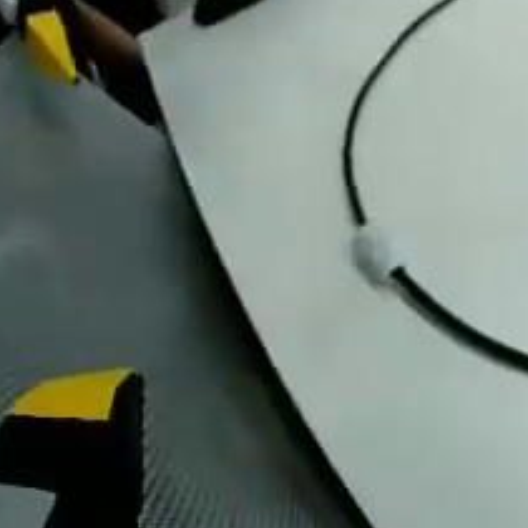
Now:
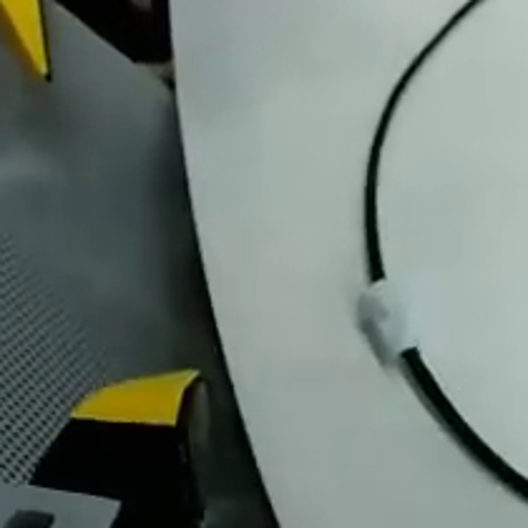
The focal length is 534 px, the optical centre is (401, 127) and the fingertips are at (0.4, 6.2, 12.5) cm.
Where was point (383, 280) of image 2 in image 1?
[367, 224]
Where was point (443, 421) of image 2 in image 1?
[432, 316]
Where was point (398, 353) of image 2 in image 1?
[387, 273]
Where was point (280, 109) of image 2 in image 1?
[260, 134]
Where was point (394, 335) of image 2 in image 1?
[382, 261]
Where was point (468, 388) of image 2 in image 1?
[452, 293]
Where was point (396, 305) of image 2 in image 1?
[380, 238]
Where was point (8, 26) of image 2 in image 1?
[41, 47]
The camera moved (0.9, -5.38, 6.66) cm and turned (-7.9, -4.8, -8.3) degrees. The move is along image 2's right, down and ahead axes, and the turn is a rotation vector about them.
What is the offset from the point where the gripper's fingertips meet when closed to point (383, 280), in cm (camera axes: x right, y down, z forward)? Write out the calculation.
Match in image 1: (367, 224)
Lens distortion: small
With the camera's turn undone = (367, 224) rotated by (7.9, 4.8, 8.3) degrees = (404, 147)
Parallax in y = 147 − 280 = -133 px
Pixels from centre = 147 − 127 = 20 px
Depth = (focal length × move down − pixels from centre × move ahead) / parallax = (534 × (-5.38) − 20 × 6.66) / (-133) = (-2872.92 − 133.2) / (-133) = -3006.12 / (-133) = 22.6 cm
Right of the camera ≈ -0.8 cm
Down from the camera ≈ 6.7 cm
From the fingertips = (right, down, depth) − fingertips = (-0.8, 6.7, 22.6) − (0.4, 6.2, 12.5) = (-1.2, 0.5, 10.1) cm
Between the fingers? no
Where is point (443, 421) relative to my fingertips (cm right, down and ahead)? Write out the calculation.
Match in image 1: (432, 316)
Lens distortion: too large to triangulate
Depth ≈ 18.9 cm
Right of the camera ≈ 1.7 cm
Down from the camera ≈ 11.7 cm
From the fingertips = (right, down, depth) − fingertips = (1.7, 11.7, 18.9) − (0.4, 6.2, 12.5) = (1.3, 5.5, 6.4) cm
Between the fingers? no
